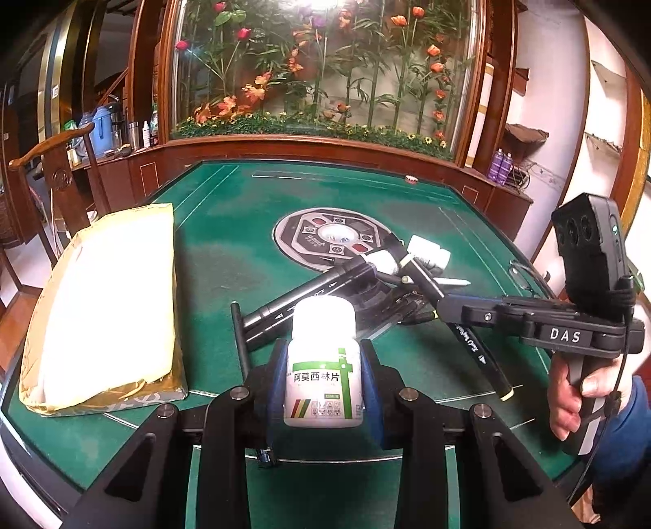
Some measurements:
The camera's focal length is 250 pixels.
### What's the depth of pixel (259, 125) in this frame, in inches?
Approx. 45.1in

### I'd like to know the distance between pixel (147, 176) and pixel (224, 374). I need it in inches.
Approx. 59.0in

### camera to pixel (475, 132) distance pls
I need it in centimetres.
Approx. 117.0cm

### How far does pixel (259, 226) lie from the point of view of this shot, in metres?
Approx. 0.380m

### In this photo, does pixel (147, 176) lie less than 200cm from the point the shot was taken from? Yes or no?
Yes

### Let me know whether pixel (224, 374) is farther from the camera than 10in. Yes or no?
No

